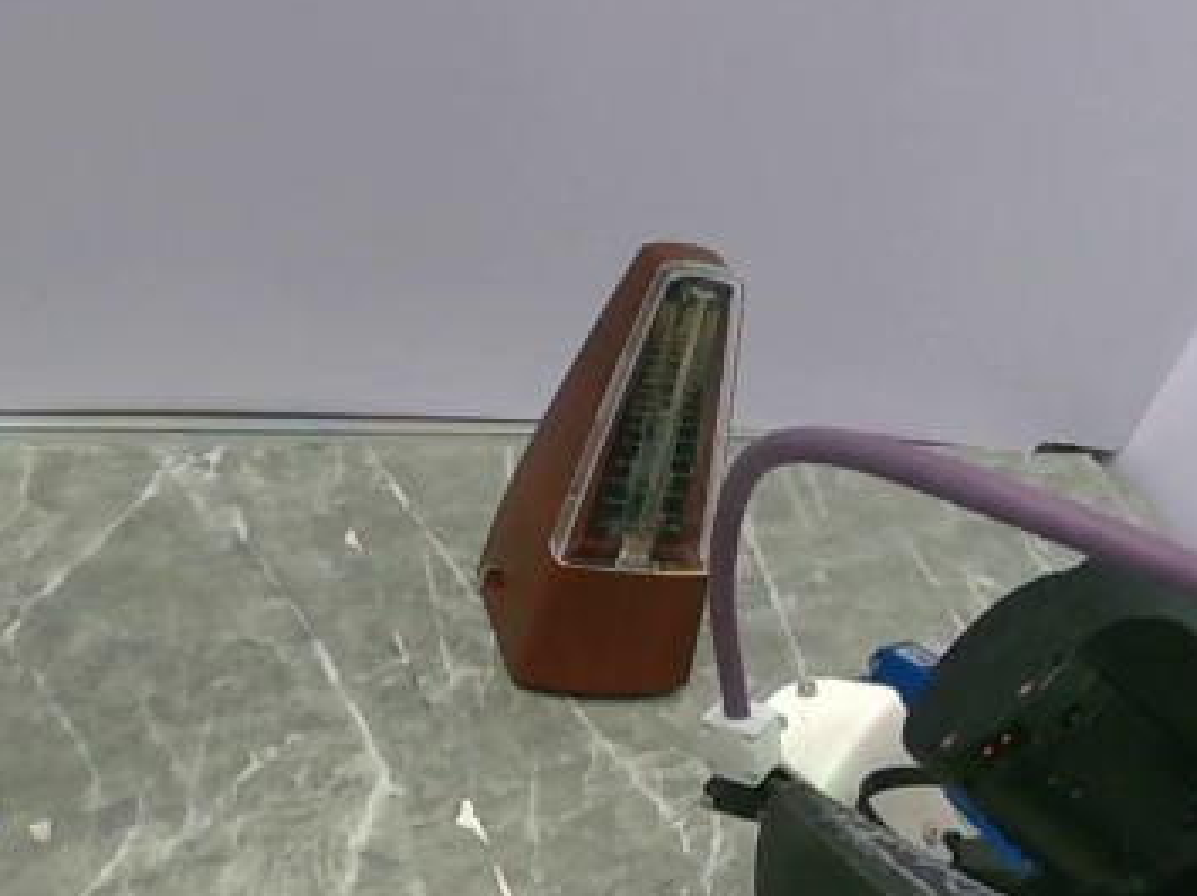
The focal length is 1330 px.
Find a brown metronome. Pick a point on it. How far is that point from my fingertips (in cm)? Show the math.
Where the fingertips would meet: at (368, 802), depth: about 14.9 cm
Brown metronome: at (596, 542), depth: about 61.0 cm
Forward = object depth - fingertip depth = 61.0 - 14.9 = 46.1 cm
Right of the fingertips: about 8.6 cm
Down from the fingertips: about -6.4 cm
Straight-line distance = sqrt(forward^2 + right^2 + down^2) = sqrt(46.1^2 + 8.6^2 + (-6.4)^2) = 47.3 cm
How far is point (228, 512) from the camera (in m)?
0.699
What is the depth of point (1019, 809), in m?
0.290
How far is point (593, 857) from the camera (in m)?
0.566
